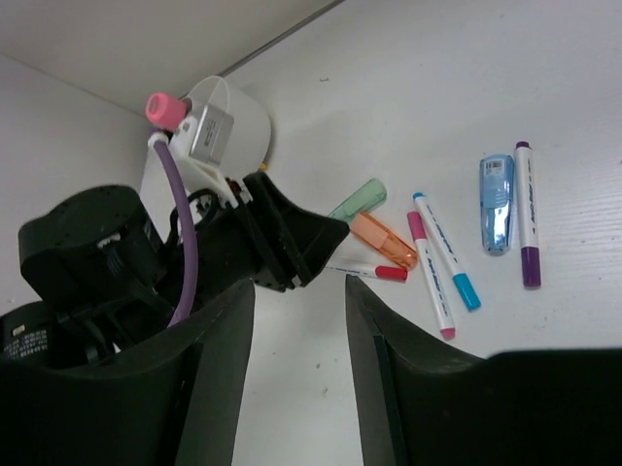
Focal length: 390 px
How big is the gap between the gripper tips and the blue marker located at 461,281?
0.226m
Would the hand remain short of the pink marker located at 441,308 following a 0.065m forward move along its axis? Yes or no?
yes
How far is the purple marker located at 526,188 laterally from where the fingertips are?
0.181m to the right
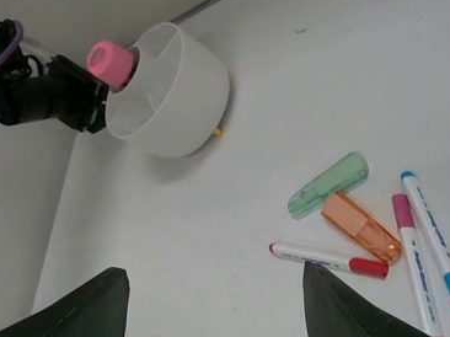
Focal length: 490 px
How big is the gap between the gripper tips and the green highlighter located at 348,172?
0.308m
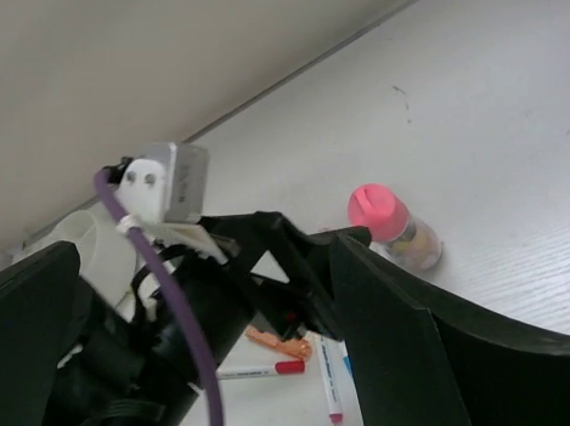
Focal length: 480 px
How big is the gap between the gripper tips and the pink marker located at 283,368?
0.395m
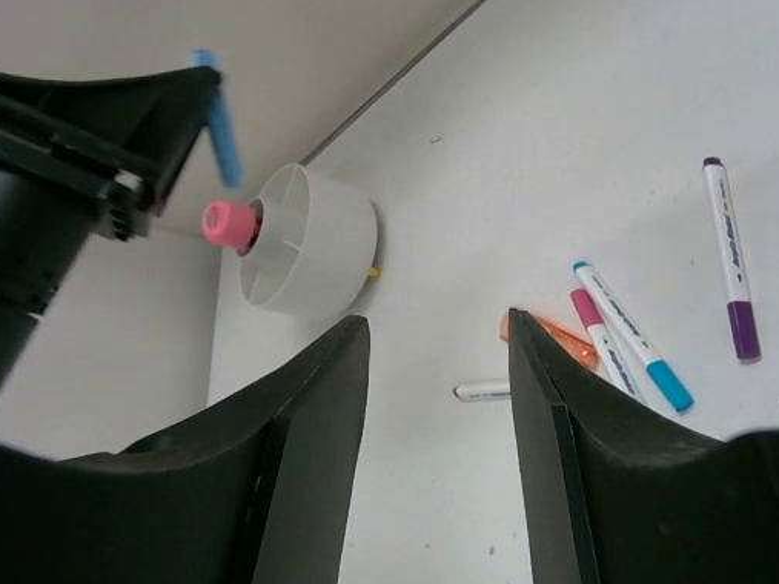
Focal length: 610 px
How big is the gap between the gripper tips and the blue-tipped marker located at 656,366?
0.253m
